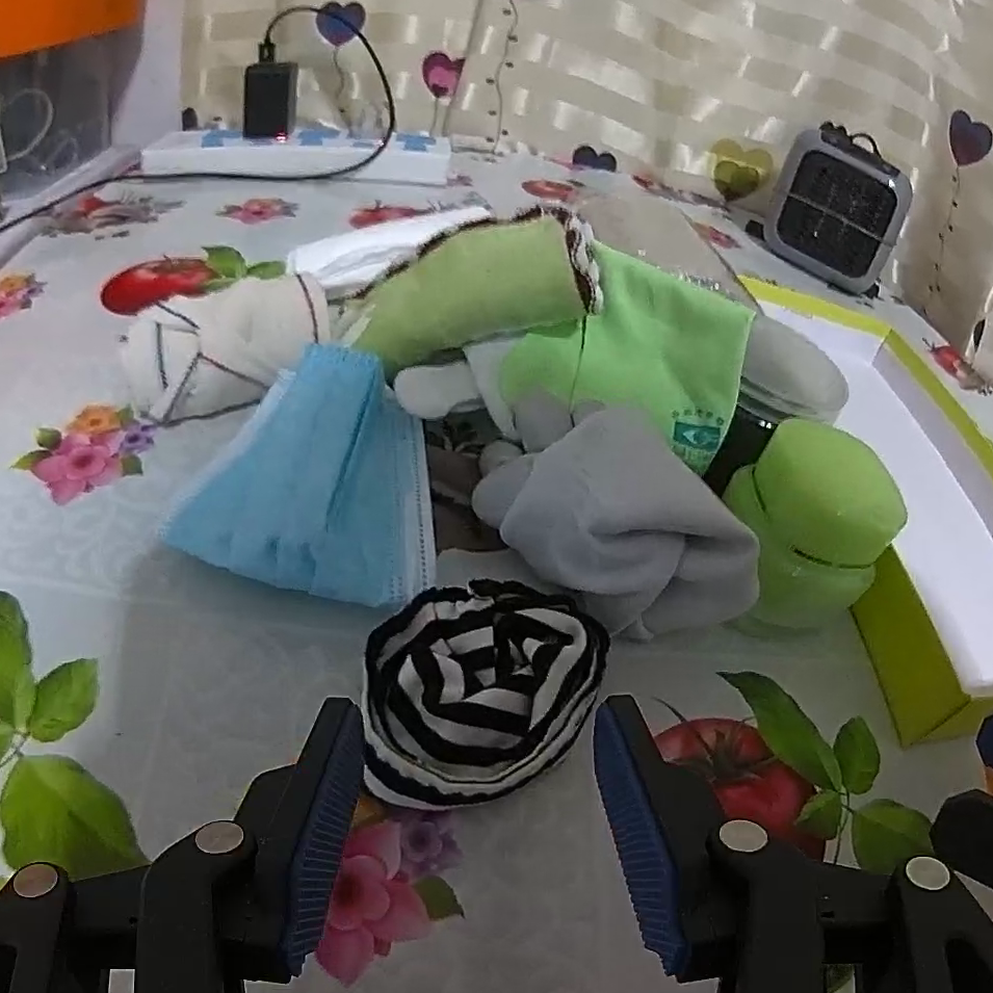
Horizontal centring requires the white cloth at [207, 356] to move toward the right.
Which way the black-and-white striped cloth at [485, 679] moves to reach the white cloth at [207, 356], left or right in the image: left.
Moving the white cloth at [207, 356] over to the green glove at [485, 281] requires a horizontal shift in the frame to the right.
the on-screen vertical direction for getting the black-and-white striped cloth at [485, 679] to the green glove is up
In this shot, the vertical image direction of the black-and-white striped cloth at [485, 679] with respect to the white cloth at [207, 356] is down.
